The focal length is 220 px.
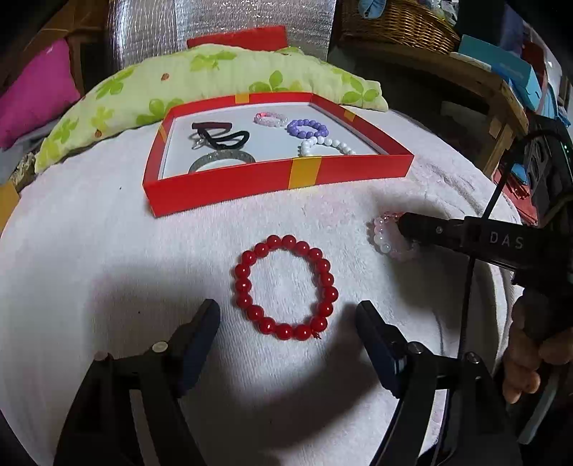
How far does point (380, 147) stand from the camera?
0.811 feet

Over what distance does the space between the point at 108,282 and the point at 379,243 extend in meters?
0.197

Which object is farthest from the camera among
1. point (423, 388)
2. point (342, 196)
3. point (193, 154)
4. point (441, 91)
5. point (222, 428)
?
point (441, 91)

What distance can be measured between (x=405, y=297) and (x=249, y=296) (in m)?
0.099

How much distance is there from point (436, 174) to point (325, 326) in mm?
284

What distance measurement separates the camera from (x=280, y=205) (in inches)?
6.65

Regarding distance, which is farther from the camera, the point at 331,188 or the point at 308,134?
the point at 308,134

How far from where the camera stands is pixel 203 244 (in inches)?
5.54

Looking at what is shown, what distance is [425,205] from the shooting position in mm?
190

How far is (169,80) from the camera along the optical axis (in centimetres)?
28.7

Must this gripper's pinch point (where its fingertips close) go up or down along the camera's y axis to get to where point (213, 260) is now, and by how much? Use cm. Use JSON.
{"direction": "up", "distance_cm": 2.6}

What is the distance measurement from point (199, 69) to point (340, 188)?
1.257ft

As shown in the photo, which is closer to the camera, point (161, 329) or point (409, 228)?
point (161, 329)

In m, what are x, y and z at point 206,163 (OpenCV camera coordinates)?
(-0.079, -0.082, 0.197)

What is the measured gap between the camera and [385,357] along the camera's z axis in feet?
0.235

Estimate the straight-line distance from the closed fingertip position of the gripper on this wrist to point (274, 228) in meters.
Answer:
0.053

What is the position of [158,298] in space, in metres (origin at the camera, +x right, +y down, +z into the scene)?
(-0.077, 0.032, 0.113)

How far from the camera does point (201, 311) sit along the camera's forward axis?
0.098 metres

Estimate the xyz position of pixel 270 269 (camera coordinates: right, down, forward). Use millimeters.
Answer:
(-10, 14, 133)

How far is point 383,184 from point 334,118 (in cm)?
19.0

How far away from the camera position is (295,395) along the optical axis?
0.298ft

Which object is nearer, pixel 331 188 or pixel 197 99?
pixel 331 188

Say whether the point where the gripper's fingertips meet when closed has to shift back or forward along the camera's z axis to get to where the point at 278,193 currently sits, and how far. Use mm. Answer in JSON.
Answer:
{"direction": "forward", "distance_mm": 47}

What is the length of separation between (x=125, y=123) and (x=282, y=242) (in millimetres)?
419

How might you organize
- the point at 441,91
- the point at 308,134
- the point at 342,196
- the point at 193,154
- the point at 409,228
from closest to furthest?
the point at 409,228
the point at 342,196
the point at 193,154
the point at 308,134
the point at 441,91

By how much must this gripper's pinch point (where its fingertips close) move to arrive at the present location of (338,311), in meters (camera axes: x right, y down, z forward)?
(0.030, 0.002, -0.012)

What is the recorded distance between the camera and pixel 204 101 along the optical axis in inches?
11.77
